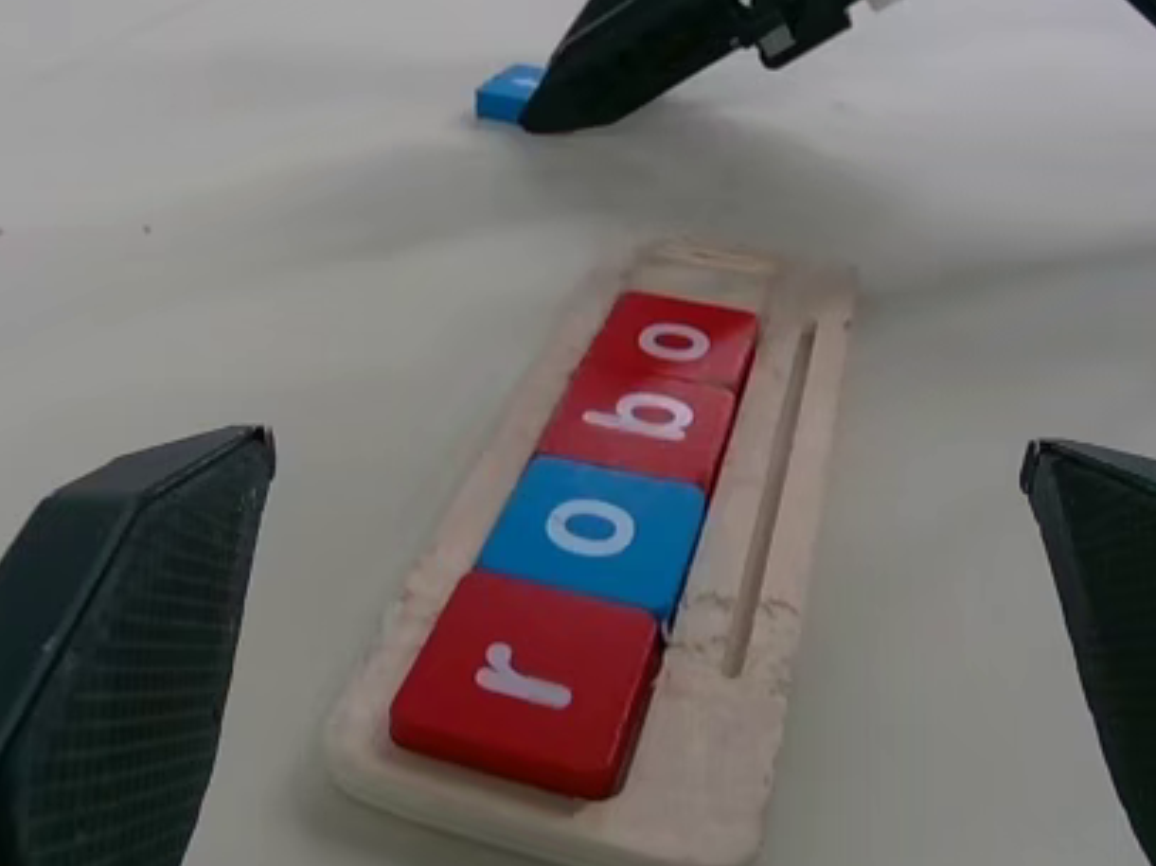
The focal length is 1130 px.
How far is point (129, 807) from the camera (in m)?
0.070
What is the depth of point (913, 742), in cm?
17.2
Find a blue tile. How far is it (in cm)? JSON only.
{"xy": [595, 532], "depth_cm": 19.0}
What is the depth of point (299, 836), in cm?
16.0
